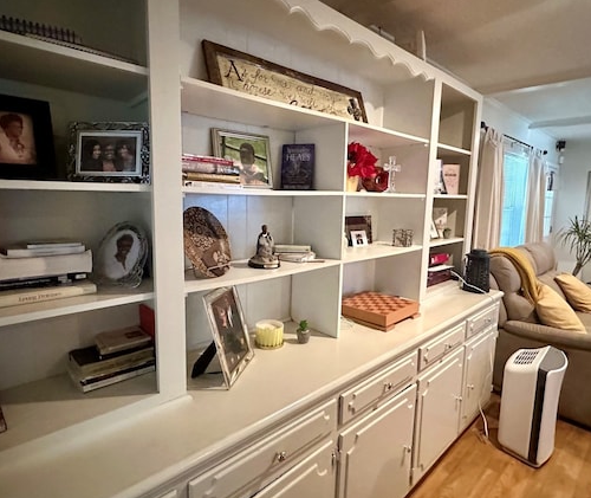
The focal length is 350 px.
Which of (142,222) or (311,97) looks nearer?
(142,222)

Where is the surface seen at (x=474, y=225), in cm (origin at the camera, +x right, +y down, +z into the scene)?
(154, -21, 284)

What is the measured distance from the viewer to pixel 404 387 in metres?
1.50

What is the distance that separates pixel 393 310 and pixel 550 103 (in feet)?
9.21

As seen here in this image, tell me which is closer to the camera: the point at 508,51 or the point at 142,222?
the point at 142,222

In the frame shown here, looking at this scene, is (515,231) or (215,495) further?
(515,231)

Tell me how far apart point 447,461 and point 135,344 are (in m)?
1.84

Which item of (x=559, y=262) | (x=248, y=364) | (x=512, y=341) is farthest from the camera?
(x=559, y=262)

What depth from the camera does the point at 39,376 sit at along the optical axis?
3.60ft

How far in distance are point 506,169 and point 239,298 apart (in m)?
3.28

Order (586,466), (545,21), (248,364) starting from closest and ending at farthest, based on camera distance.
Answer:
(248,364), (545,21), (586,466)

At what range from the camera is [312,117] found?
1.30 meters

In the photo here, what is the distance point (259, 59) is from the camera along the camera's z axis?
4.34ft

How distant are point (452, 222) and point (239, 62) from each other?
1.76 metres

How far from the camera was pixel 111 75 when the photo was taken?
90 centimetres

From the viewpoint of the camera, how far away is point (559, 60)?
1992 millimetres

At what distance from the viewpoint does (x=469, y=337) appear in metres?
1.93

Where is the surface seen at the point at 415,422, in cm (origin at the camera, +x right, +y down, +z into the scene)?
(56, 81, 160)

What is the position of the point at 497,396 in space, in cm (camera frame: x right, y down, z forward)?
(152, 110, 253)

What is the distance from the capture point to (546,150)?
427cm

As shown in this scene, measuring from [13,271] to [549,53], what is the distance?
271cm

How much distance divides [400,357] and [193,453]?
901 mm

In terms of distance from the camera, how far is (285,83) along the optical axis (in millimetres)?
1404
